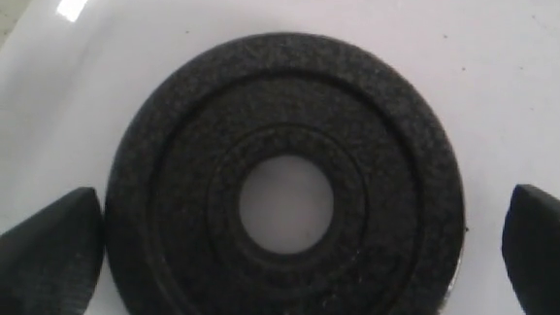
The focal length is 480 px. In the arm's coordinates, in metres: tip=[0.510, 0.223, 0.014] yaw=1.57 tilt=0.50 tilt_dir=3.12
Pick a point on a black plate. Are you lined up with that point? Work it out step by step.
Black plate: pixel (292, 268)
Where the gripper would land: (305, 214)
Gap right in the picture: about -0.003 m
Gap up in the picture: about -0.011 m
Picture right, in the arm's axes = (cos(yaw), sin(yaw)) = (cos(1.57), sin(1.57)) = (0.001, 1.000)
Picture up, in the arm's axes = (-sin(yaw), cos(yaw)) = (-1.000, 0.001)
Move = gap right * picture right + gap up * picture up = -0.003 * (0.001, 1.000) + (-0.011) * (-1.000, 0.001) = (0.011, -0.003) m
Goal = tip + move = (0.510, 0.223) + (0.011, -0.003) = (0.521, 0.220) m
Length of the move = sqrt(0.011^2 + (-0.003)^2) = 0.011 m
Lined up (within 0.02 m)? 0.011 < 0.02, so yes
